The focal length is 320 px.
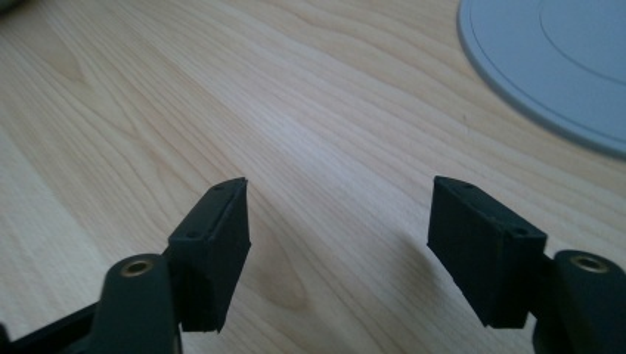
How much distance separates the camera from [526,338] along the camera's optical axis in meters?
0.096

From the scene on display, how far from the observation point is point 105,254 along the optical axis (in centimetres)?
11.6

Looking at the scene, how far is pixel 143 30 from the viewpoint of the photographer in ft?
0.591

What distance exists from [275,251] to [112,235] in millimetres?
62

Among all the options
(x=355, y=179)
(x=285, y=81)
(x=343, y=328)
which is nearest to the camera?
(x=343, y=328)

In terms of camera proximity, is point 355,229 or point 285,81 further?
point 285,81

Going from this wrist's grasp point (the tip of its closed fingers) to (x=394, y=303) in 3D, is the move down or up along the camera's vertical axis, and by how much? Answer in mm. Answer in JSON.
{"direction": "down", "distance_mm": 35}

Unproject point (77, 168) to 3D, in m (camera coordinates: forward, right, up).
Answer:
(0.135, -0.099, 0.003)

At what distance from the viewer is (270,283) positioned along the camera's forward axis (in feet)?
0.360

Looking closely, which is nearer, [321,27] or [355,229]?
[355,229]

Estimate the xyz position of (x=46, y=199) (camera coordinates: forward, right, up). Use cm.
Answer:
(12.8, -10.7, -0.9)

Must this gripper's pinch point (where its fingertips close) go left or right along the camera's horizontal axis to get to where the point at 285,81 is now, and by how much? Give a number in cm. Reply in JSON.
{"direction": "left", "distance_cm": 2.2}

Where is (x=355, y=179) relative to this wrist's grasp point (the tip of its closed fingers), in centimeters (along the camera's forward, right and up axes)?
(1.6, 0.8, 0.6)

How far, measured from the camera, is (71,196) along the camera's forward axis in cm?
12.8

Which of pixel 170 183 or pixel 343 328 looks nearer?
pixel 343 328

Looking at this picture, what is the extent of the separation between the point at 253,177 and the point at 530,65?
140 mm

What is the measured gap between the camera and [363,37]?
17.1 cm

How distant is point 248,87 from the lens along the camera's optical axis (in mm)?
155

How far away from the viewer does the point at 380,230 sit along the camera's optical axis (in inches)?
4.64

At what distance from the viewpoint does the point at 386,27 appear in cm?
17.5

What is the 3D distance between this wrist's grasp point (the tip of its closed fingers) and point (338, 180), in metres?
0.017

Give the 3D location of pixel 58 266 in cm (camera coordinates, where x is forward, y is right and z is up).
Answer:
(11.5, -9.1, -3.2)

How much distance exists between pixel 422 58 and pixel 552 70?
5.9cm

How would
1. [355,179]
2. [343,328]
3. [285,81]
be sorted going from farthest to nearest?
[285,81] → [355,179] → [343,328]

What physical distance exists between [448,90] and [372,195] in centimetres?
6.8

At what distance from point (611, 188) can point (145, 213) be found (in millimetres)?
182

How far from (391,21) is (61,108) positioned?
0.175 metres
